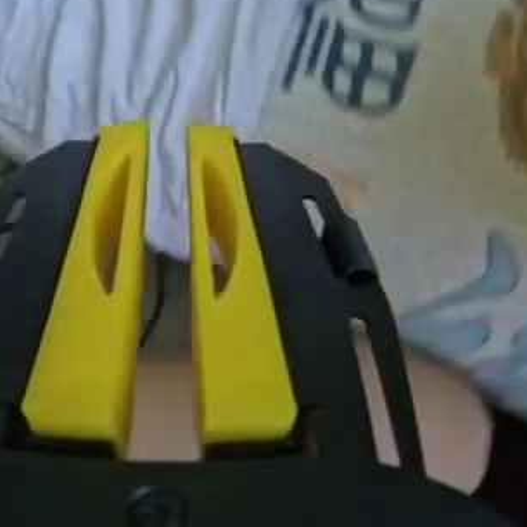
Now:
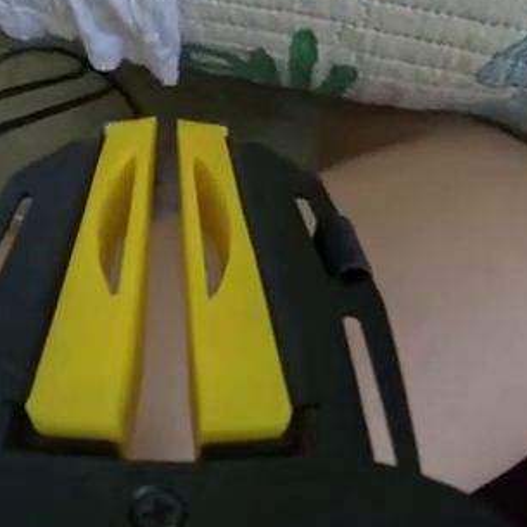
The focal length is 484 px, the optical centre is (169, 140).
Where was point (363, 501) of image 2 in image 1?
on the gripper
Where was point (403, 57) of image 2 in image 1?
hidden
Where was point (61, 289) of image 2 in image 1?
on the gripper
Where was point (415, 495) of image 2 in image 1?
on the gripper
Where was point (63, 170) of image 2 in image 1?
on the gripper
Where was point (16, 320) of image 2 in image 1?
on the gripper
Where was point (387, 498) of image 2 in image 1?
on the gripper
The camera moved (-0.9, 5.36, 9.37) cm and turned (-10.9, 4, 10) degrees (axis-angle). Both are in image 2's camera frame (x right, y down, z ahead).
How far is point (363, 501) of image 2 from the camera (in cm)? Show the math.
Match in image 1: it moves with the camera, so can't triangulate
Depth ≈ 4.4 cm
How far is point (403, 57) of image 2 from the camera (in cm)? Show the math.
Match in image 1: hidden, so can't triangulate
Depth ≈ 15.5 cm
